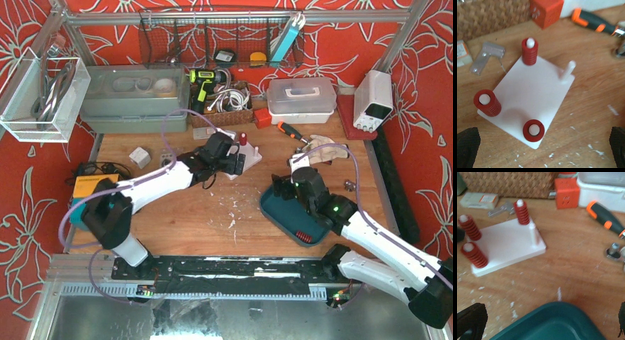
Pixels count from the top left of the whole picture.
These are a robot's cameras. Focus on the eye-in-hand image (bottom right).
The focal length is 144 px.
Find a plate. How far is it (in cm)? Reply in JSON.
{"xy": [508, 244], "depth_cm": 32.4}
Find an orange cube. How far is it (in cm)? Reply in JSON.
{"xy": [566, 187], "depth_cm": 36.5}
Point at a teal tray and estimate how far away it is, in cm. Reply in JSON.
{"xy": [556, 328], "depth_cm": 24.1}
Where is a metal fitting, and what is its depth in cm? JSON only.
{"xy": [614, 251], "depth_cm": 30.2}
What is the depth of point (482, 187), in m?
0.41
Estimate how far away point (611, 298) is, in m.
0.27
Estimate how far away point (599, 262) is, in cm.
31.6
